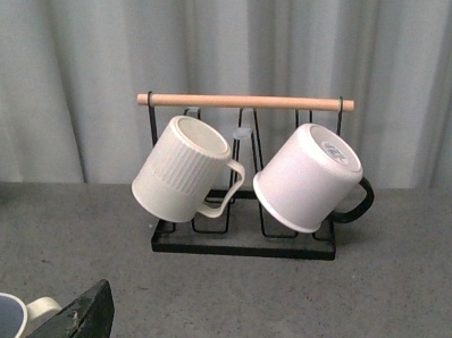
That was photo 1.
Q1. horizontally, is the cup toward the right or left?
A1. right

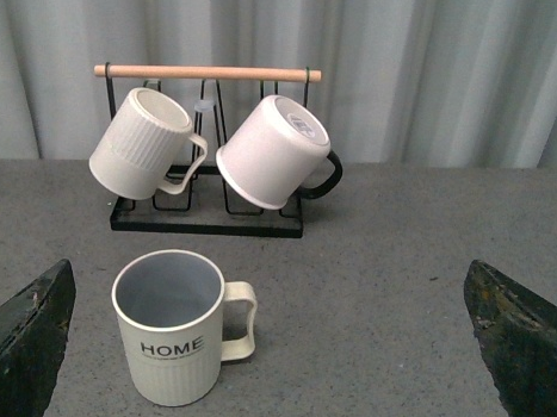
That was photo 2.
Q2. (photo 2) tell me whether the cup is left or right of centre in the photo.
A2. left

